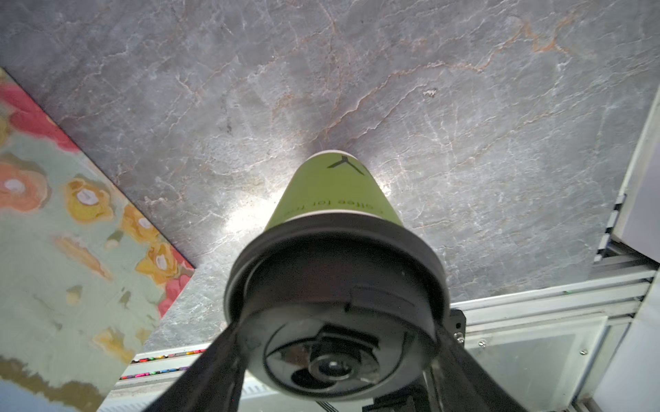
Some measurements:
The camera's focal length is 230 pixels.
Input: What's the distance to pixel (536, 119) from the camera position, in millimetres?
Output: 197
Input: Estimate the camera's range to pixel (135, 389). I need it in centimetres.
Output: 34.9
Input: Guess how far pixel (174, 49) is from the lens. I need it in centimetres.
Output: 16.9
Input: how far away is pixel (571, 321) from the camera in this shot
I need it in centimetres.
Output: 30.5
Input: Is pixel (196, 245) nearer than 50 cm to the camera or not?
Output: yes
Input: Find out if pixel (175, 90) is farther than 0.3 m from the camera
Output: no
